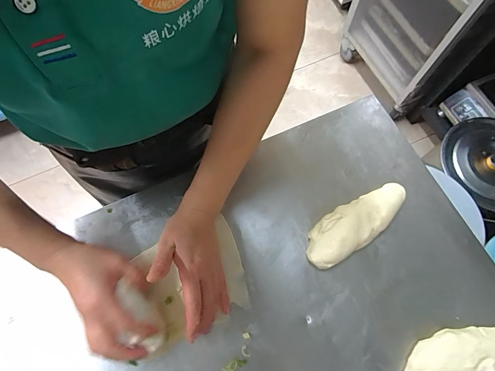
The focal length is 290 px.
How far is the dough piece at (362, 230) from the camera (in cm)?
40.9
